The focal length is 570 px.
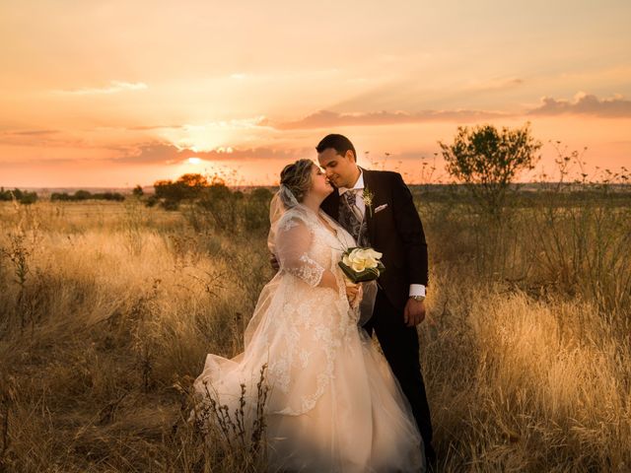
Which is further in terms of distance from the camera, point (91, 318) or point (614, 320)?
point (91, 318)

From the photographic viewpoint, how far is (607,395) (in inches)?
153

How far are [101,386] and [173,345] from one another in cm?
77

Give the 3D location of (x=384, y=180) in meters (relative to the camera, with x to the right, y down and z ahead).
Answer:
(0.47, -0.38, 3.85)

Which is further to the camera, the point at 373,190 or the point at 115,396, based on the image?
the point at 115,396

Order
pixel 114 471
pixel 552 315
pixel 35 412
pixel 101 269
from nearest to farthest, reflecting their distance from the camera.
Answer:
pixel 114 471
pixel 35 412
pixel 552 315
pixel 101 269

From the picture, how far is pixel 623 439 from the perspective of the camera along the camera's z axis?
342 centimetres

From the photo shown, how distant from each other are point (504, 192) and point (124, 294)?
5355mm

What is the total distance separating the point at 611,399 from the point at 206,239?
8.62 m

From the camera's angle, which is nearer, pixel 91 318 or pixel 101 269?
pixel 91 318

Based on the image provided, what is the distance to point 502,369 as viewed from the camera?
4543 millimetres

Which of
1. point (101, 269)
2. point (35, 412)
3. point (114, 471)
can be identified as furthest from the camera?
point (101, 269)

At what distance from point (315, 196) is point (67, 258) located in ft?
19.5

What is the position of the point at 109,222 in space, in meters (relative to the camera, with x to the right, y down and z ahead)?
(-6.29, -0.44, 17.34)

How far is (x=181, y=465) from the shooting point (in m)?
3.39

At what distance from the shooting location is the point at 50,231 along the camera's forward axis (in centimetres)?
1162

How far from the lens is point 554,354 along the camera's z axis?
4.56 meters

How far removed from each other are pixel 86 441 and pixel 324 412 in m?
1.85

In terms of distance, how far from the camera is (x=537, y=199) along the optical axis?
22.5 ft

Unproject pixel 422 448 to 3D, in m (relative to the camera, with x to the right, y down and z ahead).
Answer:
(0.70, 1.38, 3.69)

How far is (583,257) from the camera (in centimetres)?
642

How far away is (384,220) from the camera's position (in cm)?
384

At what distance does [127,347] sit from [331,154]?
371 cm
